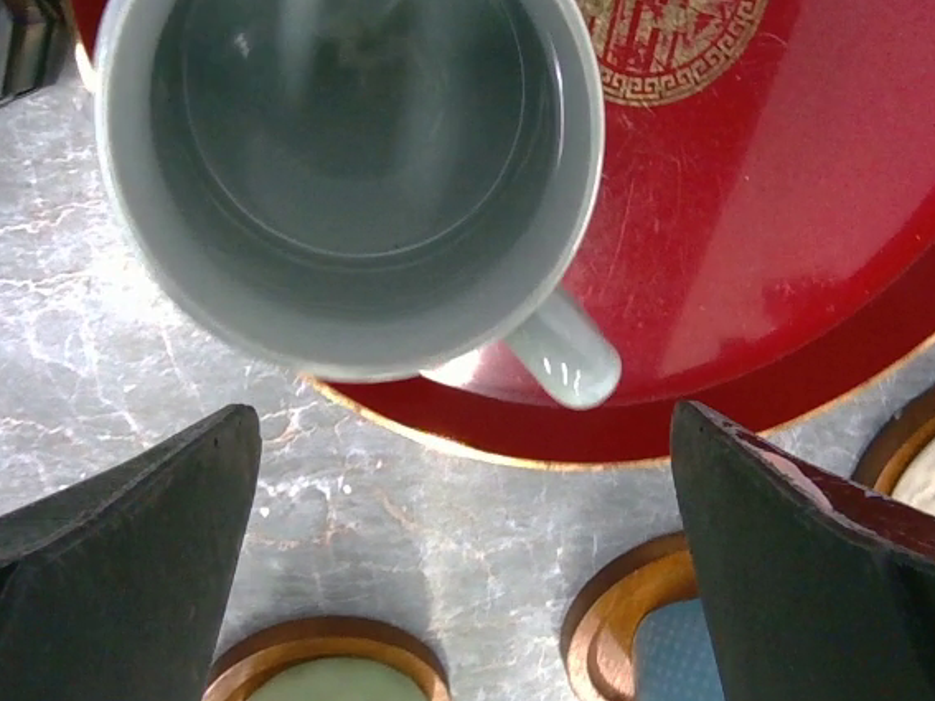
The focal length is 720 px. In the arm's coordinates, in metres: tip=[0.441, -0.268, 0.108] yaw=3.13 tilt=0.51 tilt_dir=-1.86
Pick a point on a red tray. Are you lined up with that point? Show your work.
Red tray: at (858, 132)
Going straight down, the gripper lands at: (419, 284)
Offset right in the image ≈ 0.142 m
Offset up in the image ≈ 0.047 m
Image right, in the arm's axes = (cos(yaw), sin(yaw)) = (cos(3.13), sin(3.13)) = (-1.000, 0.012)
Image up, in the arm's axes = (-sin(yaw), cos(yaw)) = (-0.012, -1.000)
Move = offset right × image right + offset up × image up = 0.142 × (-1.000, 0.012) + 0.047 × (-0.012, -1.000) = (-0.143, -0.045) m
New position = tip + move = (0.441, -0.268) + (-0.143, -0.045) = (0.298, -0.313) m
Distance to move = √((-0.143)² + (-0.045)²) = 0.150 m
Lined up (within 0.02 m)? 0.150 ≥ 0.02, so no
